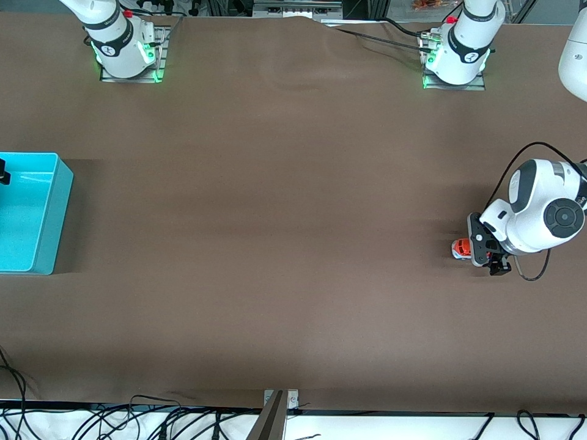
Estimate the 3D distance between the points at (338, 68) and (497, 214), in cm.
66.9
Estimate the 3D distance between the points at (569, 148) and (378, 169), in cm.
57.5
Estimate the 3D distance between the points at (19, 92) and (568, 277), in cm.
168.8
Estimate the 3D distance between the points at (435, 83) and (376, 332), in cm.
79.3
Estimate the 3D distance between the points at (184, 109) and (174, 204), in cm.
31.1
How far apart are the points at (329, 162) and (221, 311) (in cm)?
51.5
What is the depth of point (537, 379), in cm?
97.7
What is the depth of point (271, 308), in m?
1.030
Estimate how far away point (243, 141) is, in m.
1.181
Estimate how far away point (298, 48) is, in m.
1.271
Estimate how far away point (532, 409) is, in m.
0.955
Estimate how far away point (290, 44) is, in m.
1.280
